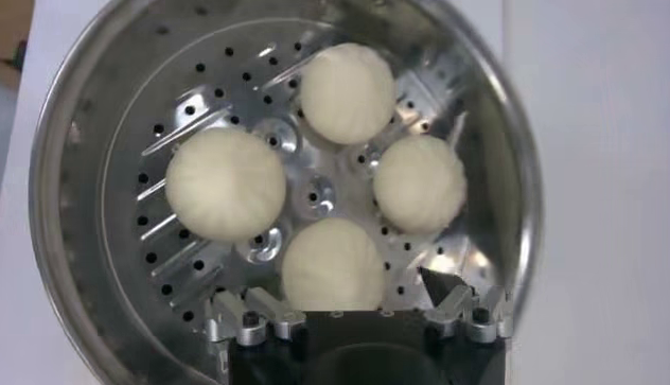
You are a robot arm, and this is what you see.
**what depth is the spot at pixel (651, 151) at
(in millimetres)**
approximately 405 millimetres

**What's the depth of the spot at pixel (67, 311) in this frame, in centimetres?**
approximately 15.3 centimetres

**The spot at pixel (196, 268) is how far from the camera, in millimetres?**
approximately 236 millimetres

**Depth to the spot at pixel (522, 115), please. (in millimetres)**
approximately 242 millimetres

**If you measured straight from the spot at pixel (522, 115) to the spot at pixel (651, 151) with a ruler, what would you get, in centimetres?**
approximately 29.2 centimetres

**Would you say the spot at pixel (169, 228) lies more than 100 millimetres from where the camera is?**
yes

